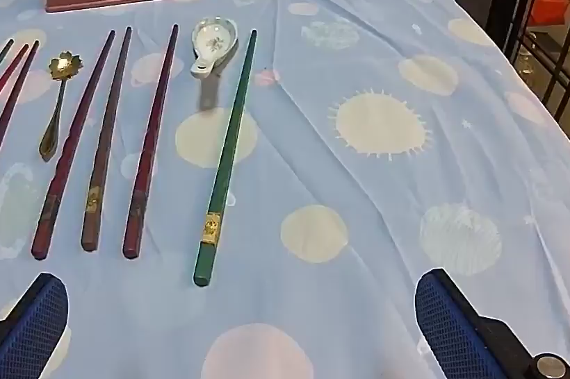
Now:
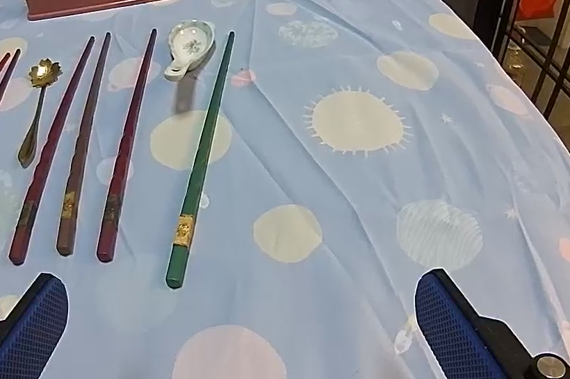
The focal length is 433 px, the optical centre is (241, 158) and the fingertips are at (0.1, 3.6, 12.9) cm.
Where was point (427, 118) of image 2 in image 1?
[447, 123]
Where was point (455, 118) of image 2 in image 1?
[475, 124]
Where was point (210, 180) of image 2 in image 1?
[236, 179]
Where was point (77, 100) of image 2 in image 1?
[99, 95]
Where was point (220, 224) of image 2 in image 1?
[248, 223]
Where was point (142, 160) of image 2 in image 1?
[166, 157]
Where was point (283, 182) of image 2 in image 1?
[309, 183]
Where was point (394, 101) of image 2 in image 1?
[416, 105]
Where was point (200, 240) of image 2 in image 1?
[227, 238]
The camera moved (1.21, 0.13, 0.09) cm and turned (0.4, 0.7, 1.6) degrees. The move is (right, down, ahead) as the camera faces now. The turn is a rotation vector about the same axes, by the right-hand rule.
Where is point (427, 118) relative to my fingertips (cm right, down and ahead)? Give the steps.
Same point in image 1: (447, 123)
Lens distortion: too large to triangulate
Estimated depth ≈ 27.6 cm
Right of the camera ≈ 12.7 cm
Down from the camera ≈ -2.8 cm
From the fingertips = (right, down, depth) - fingertips = (12.7, -2.8, 27.6) - (0.1, 3.6, 12.9) = (12.6, -6.4, 14.7) cm
Between the fingers? no
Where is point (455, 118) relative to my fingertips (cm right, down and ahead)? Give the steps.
Same point in image 1: (475, 124)
Lens distortion: too large to triangulate
Estimated depth ≈ 27.7 cm
Right of the camera ≈ 15.0 cm
Down from the camera ≈ -2.8 cm
From the fingertips = (right, down, depth) - fingertips = (15.0, -2.8, 27.7) - (0.1, 3.6, 12.9) = (14.9, -6.4, 14.8) cm
Between the fingers? no
